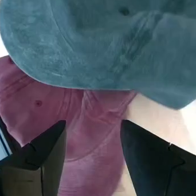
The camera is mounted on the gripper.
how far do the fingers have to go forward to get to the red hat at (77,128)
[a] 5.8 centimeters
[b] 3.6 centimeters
a

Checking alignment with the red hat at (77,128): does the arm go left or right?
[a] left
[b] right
a

